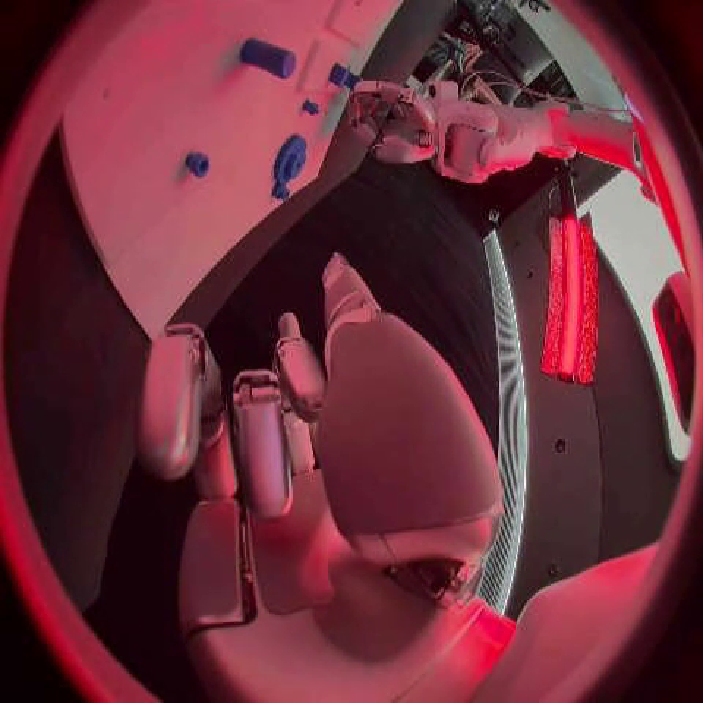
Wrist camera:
Which lies at a shorter distance from the camera: point (277, 148) or point (208, 180)?

point (208, 180)

How much distance lies between point (188, 265) and point (188, 289), point to point? Give it in millimetres. No need to be exact. Leave out the unit.

30

Does point (268, 188) fall at a range of less than 100 mm from the camera?

no

If I'm looking through this camera, how far away is point (188, 289)? Give it in millimetres. No need to be exact. Leave out the unit.

185

Which is further off, point (223, 164) or point (249, 183)?

point (249, 183)

What's the camera depth reading for point (188, 265)? Give it in millimetres. No need to be exact. Leave out the unit.

165

